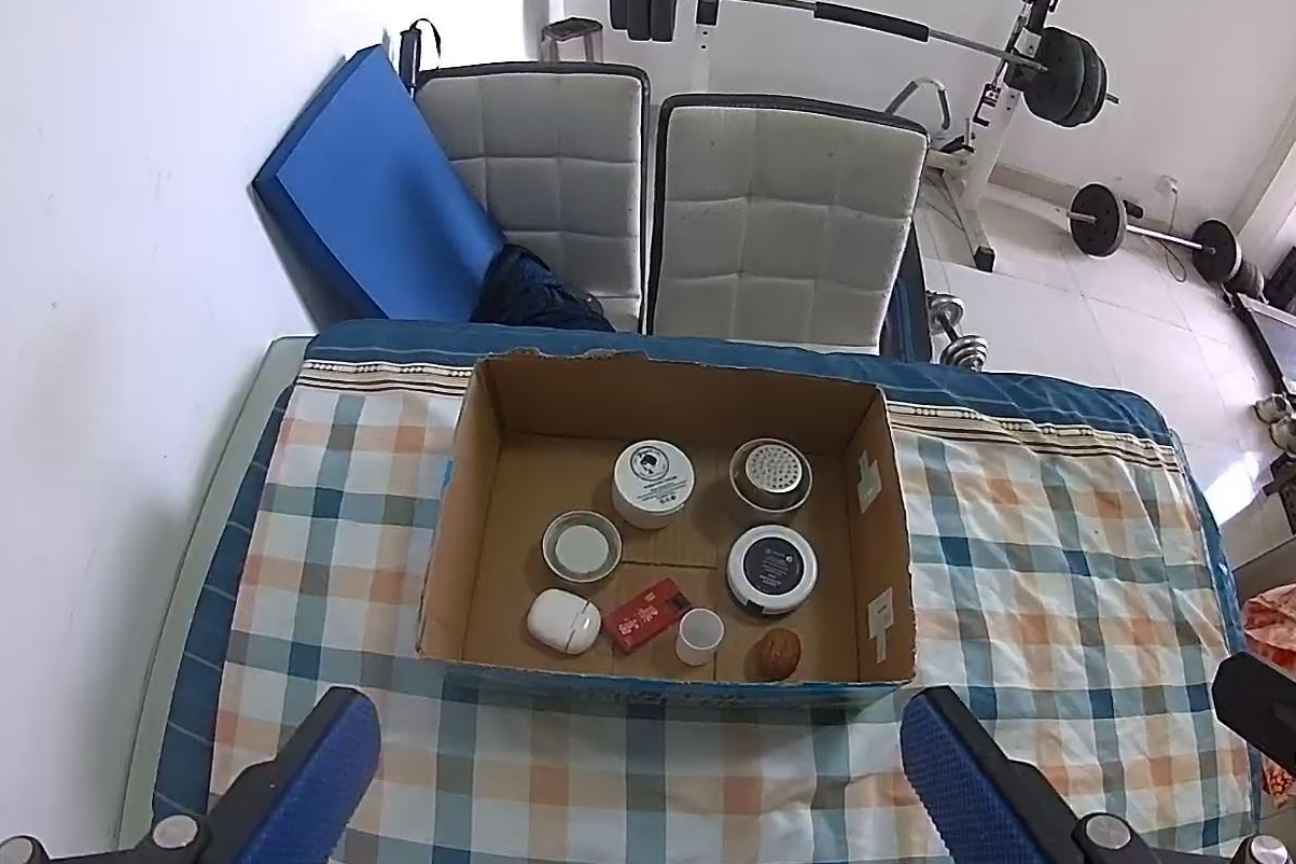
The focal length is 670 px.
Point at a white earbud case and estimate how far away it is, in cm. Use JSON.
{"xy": [563, 618], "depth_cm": 50.7}
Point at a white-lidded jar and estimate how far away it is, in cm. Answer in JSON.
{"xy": [652, 478], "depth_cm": 55.4}
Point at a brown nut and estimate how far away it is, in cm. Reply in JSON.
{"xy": [776, 654], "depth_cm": 49.4}
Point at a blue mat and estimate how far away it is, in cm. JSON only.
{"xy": [375, 223], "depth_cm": 77.5}
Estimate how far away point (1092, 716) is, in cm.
49.2
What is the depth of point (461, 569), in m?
0.506
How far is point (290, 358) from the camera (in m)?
0.698
